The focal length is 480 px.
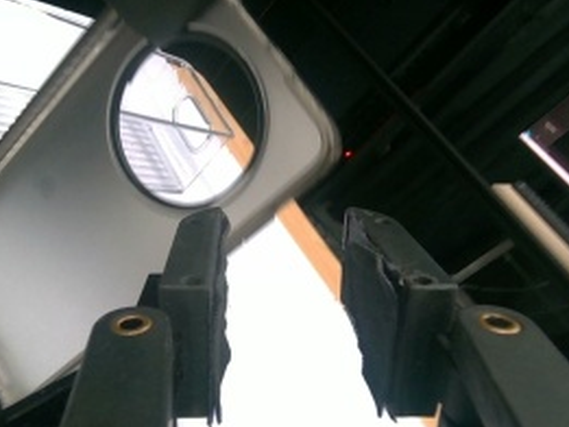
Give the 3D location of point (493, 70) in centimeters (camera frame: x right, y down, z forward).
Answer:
(83.3, -57.2, 197.6)

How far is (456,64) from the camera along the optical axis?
1.45 metres

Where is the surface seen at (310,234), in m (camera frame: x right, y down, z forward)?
(0.030, 0.025, 0.568)

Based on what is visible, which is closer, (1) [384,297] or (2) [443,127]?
(1) [384,297]

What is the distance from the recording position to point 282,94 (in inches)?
4.98

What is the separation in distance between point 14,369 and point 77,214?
0.07 meters

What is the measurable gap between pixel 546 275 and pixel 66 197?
1.09m

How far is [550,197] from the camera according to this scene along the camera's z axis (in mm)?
1801

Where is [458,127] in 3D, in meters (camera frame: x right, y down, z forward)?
(0.714, -0.355, 2.025)

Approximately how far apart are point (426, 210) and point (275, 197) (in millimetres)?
1878

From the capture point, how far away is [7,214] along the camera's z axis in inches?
6.37

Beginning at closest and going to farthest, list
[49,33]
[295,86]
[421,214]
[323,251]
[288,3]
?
[295,86], [49,33], [323,251], [288,3], [421,214]

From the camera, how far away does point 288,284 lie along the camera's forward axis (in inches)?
17.06

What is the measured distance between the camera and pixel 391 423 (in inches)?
15.69

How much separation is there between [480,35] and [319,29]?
495 millimetres

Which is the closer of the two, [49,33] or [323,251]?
[49,33]

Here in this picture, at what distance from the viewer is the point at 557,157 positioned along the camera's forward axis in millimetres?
1505

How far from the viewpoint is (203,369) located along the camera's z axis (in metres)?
0.07

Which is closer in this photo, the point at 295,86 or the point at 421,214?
the point at 295,86

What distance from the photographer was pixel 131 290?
0.15 meters

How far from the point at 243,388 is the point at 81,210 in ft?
0.67

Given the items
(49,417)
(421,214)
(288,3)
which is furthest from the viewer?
(421,214)

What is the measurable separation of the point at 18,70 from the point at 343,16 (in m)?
1.53
